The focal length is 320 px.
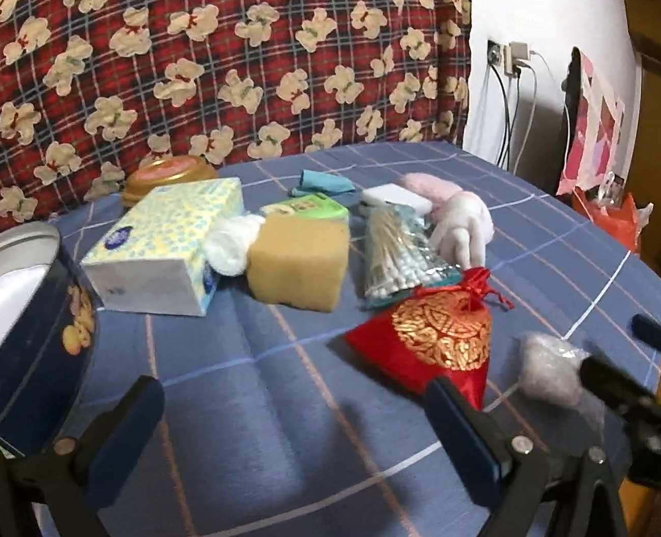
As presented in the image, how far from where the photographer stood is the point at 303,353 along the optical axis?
178 millimetres

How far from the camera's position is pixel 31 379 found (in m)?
0.10

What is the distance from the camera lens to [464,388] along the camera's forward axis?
141 millimetres

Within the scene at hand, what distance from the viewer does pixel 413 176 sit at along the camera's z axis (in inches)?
13.23

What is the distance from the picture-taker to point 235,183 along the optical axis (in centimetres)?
26.0

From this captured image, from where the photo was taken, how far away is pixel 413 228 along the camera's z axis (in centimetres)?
24.3

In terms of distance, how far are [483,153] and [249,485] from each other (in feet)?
3.02

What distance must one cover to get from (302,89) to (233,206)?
1.069 feet

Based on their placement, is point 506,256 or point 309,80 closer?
point 506,256

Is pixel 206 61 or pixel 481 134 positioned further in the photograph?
pixel 481 134

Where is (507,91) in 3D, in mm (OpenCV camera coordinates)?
(525, -514, 695)

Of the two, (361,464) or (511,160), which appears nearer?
(361,464)

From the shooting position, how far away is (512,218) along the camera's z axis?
0.35 m

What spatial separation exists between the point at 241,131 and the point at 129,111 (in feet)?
0.60

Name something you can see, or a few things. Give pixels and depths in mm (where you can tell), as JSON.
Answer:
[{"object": "round tin", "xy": [20, 328]}, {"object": "blue checked counter", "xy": [250, 400], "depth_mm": 149}]

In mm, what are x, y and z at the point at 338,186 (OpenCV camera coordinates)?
(11, -96, 359)

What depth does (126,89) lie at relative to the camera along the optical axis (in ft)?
1.01

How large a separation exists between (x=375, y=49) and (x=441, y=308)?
1.700 ft
